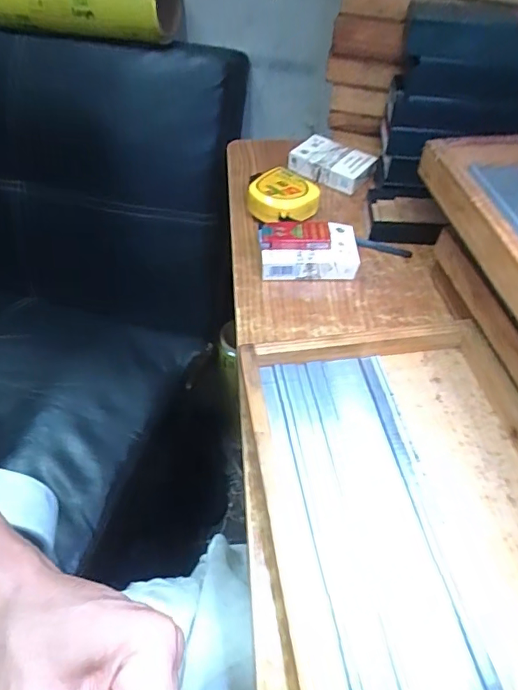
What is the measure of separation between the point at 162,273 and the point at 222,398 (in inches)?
11.37

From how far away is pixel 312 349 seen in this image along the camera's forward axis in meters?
0.389

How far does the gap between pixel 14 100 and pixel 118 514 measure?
694 mm

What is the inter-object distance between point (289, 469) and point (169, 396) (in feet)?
1.808

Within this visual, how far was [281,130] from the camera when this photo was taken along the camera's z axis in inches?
33.21

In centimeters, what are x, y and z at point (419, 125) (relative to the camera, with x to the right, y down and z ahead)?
(15.9, -21.7, 48.4)

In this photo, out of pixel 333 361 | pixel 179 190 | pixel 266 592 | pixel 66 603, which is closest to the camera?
pixel 66 603

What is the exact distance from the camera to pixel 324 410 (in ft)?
1.232

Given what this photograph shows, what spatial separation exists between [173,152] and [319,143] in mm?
266

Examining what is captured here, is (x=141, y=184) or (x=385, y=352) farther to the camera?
(x=141, y=184)

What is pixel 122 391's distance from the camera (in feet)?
2.655

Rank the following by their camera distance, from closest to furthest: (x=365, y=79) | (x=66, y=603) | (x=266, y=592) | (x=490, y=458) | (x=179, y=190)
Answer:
(x=66, y=603), (x=266, y=592), (x=490, y=458), (x=365, y=79), (x=179, y=190)

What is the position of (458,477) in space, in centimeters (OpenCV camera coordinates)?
(13.8, 9.1, 33.8)

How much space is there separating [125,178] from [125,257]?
0.545 ft

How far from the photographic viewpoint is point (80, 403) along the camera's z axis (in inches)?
30.84

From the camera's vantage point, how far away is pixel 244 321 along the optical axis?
1.423 feet

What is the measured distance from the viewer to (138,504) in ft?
2.430

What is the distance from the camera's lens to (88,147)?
0.776m

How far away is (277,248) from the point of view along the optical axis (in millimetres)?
461

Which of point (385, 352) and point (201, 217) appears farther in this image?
point (201, 217)

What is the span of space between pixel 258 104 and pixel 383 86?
0.929ft

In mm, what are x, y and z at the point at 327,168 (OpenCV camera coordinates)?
(78, -201, 557)

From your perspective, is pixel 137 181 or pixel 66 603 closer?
pixel 66 603
